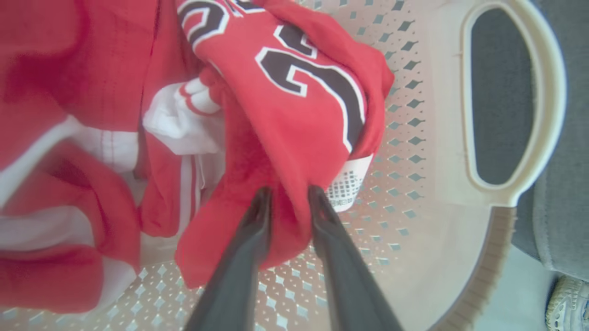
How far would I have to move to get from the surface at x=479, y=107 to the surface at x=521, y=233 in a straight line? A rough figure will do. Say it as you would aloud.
Six inches
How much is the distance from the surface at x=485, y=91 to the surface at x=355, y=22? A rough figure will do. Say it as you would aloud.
Six inches
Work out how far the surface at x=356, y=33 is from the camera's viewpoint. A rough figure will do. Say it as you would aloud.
Six inches
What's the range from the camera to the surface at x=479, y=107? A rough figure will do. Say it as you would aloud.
Nine inches
